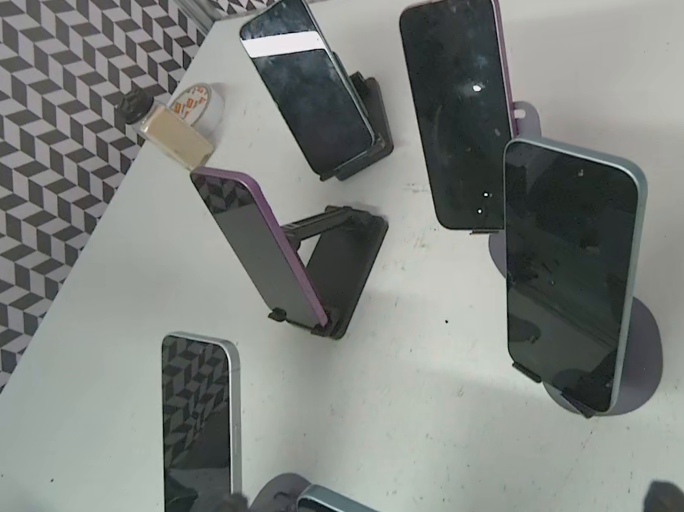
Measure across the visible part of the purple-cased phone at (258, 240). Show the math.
Physical span ~ 14.9 cm
Edge pixels: (215, 169), (313, 328)
Apparent span = sqrt((313 - 215)**2 + (328 - 169)**2) = 187 px
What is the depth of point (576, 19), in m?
0.501
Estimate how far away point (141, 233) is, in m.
0.655
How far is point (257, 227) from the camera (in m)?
0.379
